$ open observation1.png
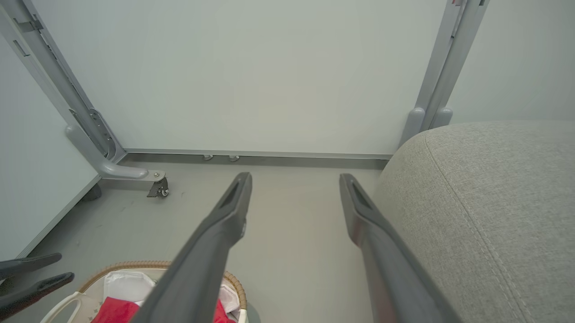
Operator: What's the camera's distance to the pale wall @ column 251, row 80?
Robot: 0.574m
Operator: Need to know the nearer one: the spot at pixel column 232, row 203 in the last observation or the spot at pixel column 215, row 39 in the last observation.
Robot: The spot at pixel column 232, row 203 in the last observation
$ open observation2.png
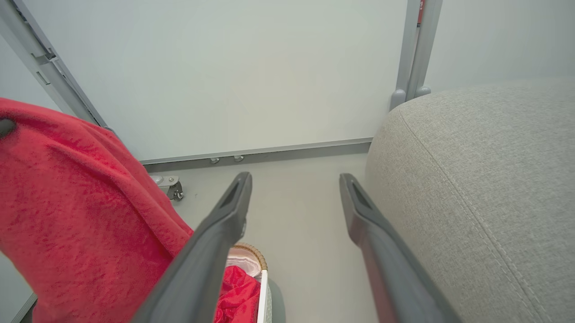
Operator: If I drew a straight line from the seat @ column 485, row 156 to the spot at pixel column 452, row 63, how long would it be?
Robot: 0.491m
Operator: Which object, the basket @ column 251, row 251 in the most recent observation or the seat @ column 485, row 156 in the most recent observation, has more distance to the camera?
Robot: The basket
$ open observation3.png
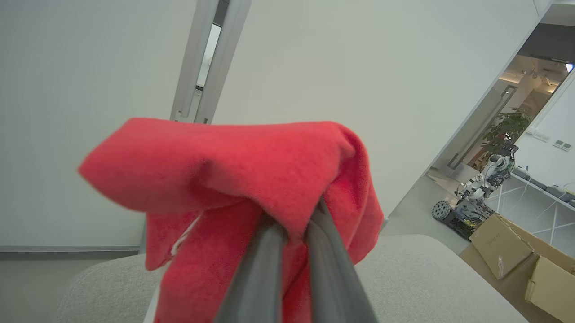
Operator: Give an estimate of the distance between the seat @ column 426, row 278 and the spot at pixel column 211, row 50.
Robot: 0.735m
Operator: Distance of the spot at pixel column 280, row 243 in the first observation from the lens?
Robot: 0.558m
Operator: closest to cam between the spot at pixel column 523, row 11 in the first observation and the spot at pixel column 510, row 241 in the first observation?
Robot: The spot at pixel column 510, row 241 in the first observation
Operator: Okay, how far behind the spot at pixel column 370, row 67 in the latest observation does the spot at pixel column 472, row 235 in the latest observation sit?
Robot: 0.790m
